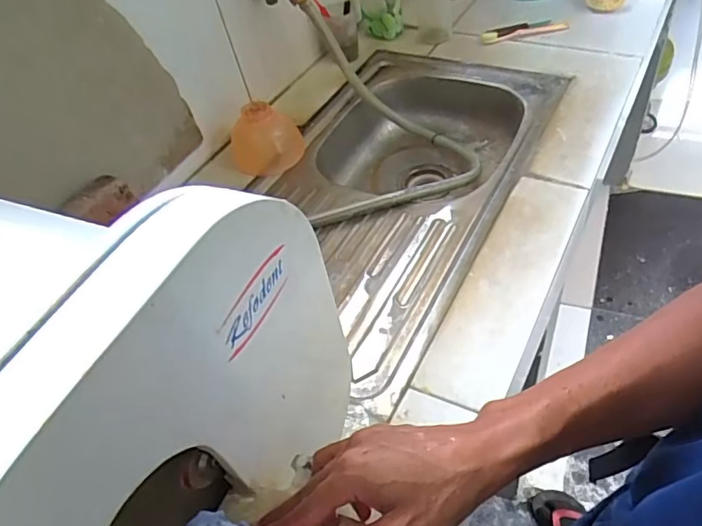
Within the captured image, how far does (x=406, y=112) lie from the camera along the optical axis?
3.585 ft

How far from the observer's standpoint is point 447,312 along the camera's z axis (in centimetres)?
66.7

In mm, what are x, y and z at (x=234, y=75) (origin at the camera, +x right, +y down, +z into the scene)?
(-215, -356, 1101)

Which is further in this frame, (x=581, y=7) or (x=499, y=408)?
(x=581, y=7)

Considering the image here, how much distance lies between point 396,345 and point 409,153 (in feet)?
1.89

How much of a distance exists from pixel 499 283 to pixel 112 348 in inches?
21.15

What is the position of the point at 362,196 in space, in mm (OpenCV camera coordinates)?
(21, -102, 859)

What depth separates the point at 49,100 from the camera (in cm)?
72.4

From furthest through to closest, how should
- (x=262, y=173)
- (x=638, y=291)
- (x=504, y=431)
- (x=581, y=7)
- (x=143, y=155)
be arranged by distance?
(x=638, y=291)
(x=581, y=7)
(x=262, y=173)
(x=143, y=155)
(x=504, y=431)

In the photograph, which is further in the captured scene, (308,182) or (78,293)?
(308,182)

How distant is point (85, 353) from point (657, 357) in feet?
1.07

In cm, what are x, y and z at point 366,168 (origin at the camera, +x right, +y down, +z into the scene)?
(3.5, -18.1, 106.5)

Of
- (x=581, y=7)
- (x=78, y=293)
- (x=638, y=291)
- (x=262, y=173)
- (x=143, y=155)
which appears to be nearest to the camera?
(x=78, y=293)

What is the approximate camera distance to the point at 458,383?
60.3 cm

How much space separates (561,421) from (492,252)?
1.376 ft

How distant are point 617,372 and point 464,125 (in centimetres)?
82.6

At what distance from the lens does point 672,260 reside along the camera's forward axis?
163.6cm

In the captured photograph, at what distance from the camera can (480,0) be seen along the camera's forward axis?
1211mm

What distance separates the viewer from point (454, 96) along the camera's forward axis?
3.560ft

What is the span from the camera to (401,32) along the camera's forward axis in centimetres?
117.5

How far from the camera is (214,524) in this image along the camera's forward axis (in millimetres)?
368

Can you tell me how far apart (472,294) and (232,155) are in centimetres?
51.2

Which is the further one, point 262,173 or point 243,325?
point 262,173
